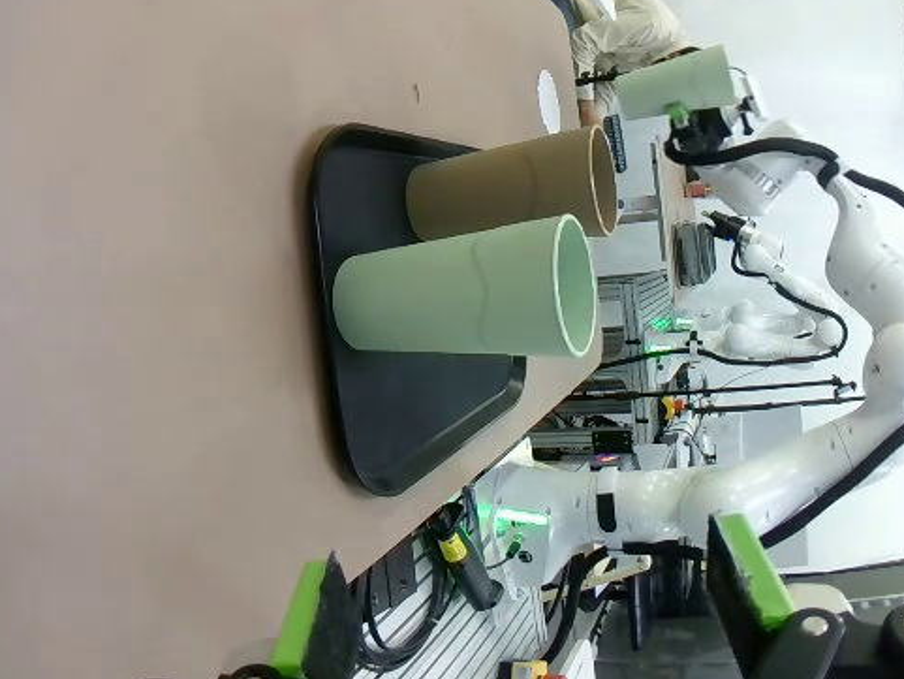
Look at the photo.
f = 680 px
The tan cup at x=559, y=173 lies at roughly 19.0 inches from the camera.
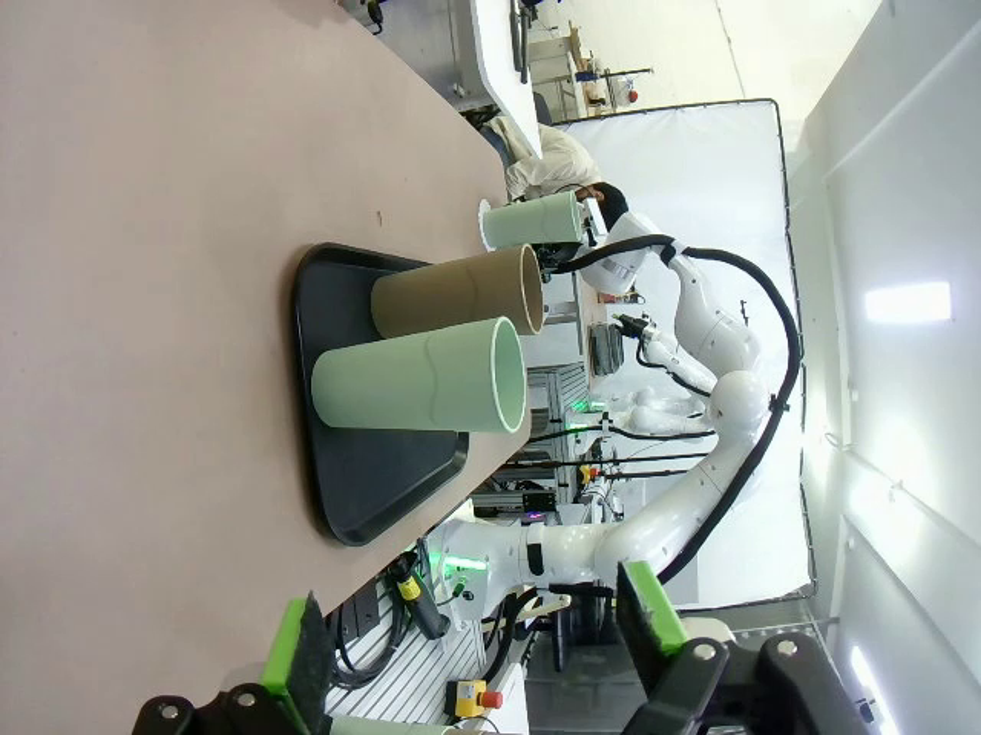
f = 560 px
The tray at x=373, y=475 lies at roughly 20.3 inches from the camera.
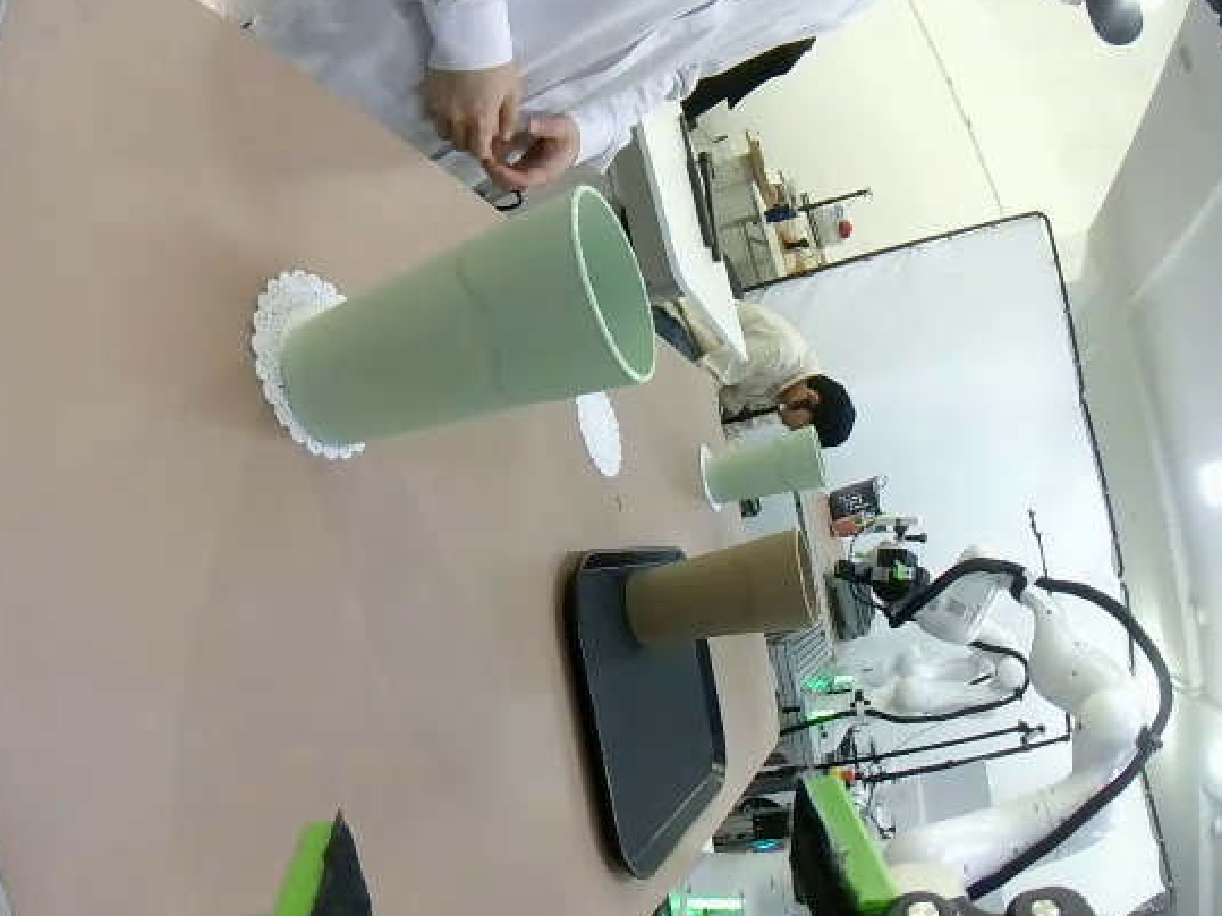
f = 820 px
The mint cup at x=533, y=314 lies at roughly 12.1 inches from the camera.
